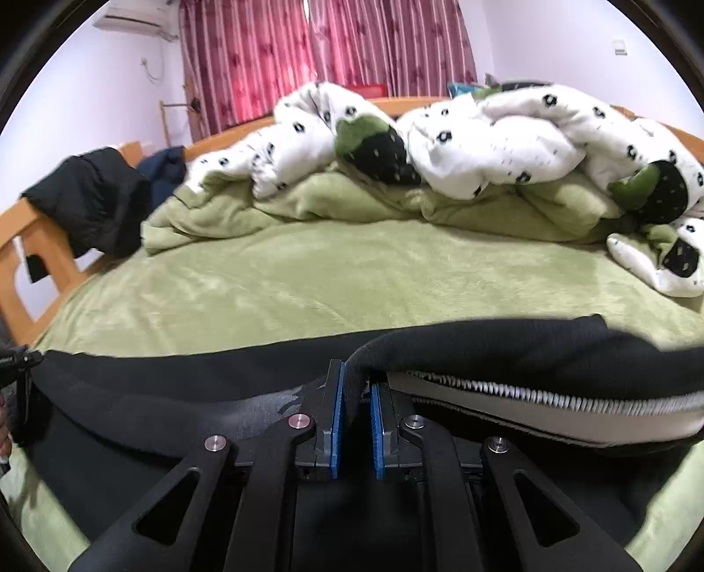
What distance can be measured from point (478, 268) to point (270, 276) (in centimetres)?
30.1

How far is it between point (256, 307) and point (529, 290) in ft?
1.155

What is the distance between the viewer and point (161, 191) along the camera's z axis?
71.0cm

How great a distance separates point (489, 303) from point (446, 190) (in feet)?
0.708

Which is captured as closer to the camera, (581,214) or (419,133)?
(581,214)

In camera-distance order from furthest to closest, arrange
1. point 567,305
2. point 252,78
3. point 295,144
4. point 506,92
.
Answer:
point 252,78, point 295,144, point 506,92, point 567,305

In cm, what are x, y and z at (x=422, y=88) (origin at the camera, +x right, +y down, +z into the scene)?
(51.1, -165.9, 161.0)

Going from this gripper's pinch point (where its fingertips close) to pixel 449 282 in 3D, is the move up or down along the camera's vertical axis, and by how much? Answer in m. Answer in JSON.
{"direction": "up", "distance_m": 0.059}

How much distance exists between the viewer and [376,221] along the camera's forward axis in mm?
509

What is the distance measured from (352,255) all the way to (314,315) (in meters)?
0.140

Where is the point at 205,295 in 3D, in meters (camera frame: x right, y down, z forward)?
(-0.239, -0.009, 0.384)

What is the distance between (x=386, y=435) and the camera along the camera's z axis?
78 mm

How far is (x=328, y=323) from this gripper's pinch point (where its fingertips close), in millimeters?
169

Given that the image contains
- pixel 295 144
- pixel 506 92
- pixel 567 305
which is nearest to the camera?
pixel 567 305

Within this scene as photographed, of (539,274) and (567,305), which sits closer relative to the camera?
(567,305)

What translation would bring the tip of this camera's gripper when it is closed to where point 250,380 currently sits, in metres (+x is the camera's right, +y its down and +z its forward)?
(-0.098, 0.036, 0.098)

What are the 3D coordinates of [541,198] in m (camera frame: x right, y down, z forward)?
(0.312, -0.172, 0.359)

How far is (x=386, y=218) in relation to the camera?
0.503m

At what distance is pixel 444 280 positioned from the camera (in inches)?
13.07

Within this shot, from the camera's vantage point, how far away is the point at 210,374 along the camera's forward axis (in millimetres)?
237

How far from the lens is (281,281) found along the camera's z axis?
1.240 feet

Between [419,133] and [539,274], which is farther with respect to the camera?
[419,133]

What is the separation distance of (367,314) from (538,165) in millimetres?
339

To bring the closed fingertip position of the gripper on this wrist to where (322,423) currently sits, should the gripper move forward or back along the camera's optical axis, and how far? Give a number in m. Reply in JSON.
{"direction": "back", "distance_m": 0.047}

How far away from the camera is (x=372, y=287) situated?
13.26 inches

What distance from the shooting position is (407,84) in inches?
62.60

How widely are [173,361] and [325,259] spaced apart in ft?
0.857
